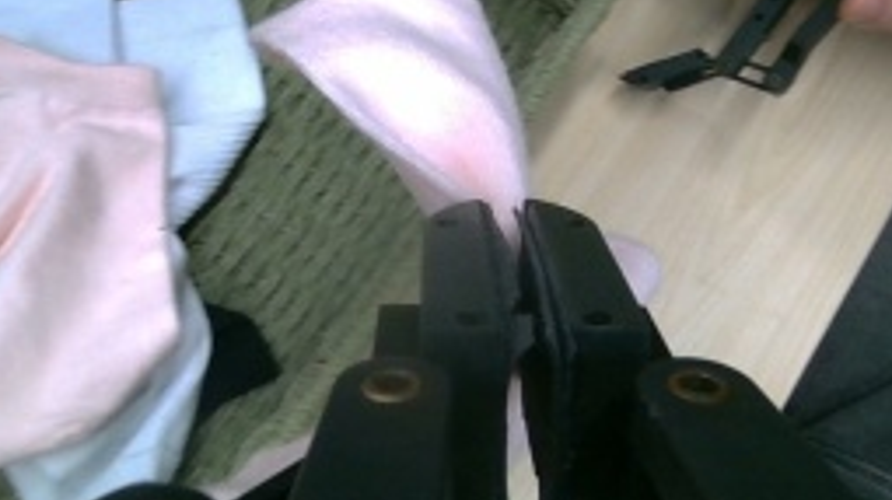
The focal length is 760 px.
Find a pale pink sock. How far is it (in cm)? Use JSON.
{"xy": [26, 162], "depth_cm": 26.7}
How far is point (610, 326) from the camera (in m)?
0.080
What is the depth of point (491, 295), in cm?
8.6
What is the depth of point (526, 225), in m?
0.116
